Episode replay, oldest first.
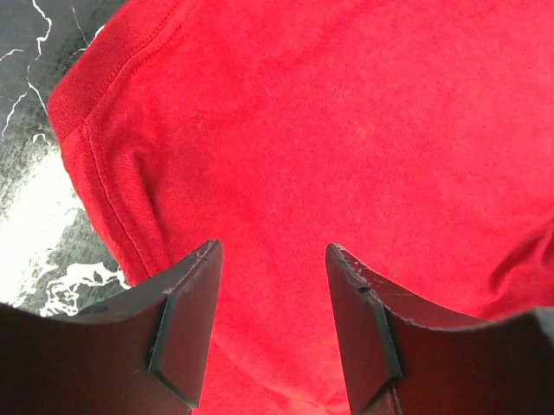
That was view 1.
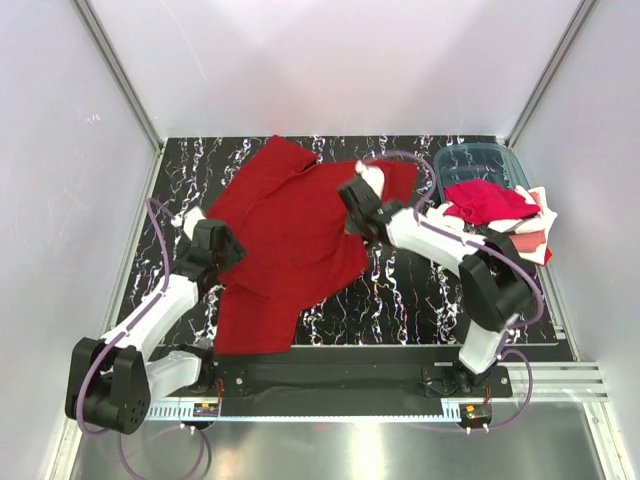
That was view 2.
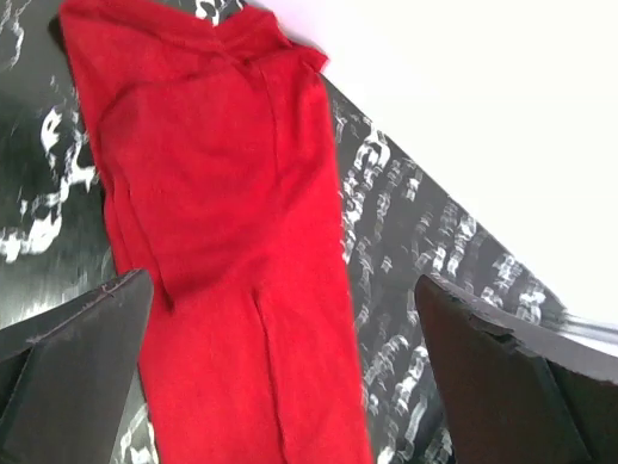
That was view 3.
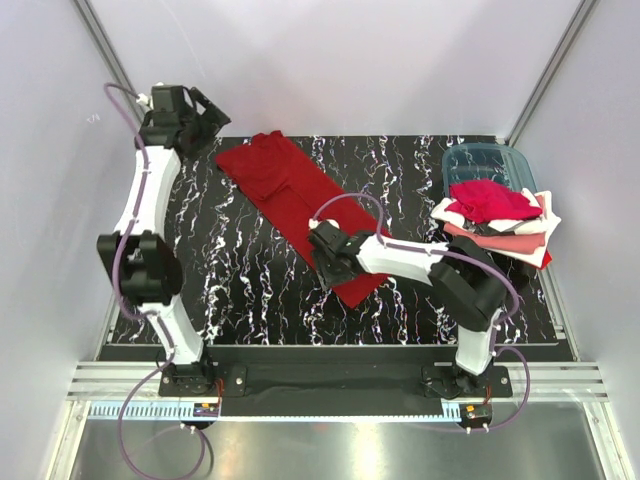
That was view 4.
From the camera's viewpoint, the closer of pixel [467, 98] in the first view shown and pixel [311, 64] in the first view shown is pixel [311, 64] in the first view shown.
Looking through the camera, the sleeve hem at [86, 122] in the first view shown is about 6.5 inches away.
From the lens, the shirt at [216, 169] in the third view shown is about 15.6 inches away.
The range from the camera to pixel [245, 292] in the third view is 16.9 inches.
